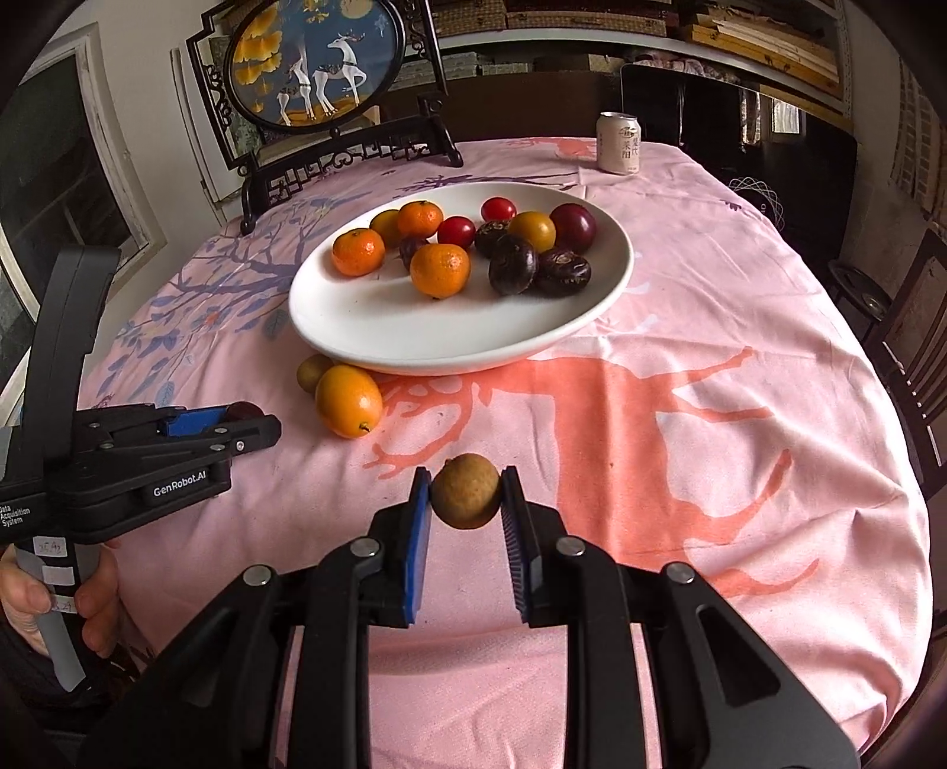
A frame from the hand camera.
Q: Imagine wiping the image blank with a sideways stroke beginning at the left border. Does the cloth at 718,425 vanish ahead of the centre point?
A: no
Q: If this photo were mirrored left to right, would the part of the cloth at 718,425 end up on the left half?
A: yes
